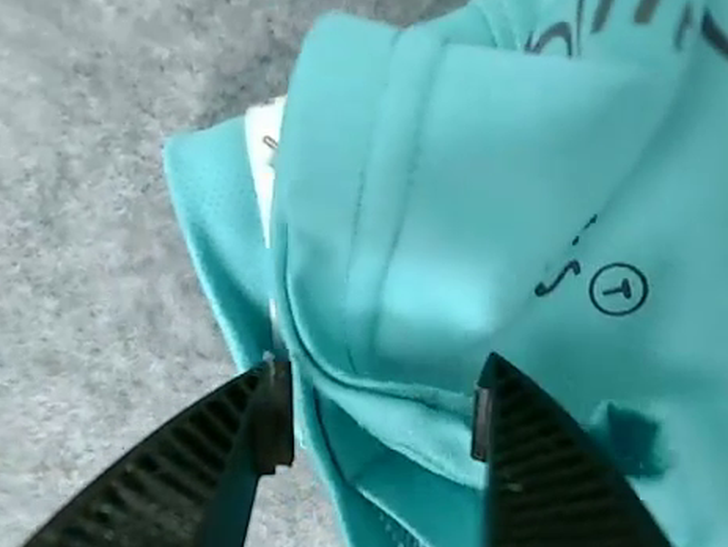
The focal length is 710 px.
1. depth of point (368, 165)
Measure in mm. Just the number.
129
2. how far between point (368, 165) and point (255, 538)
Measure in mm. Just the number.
131
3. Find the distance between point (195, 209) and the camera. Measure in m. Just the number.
0.142
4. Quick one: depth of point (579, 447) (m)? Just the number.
0.106
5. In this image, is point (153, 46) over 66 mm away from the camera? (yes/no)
Yes.
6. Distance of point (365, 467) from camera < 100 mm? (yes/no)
No.
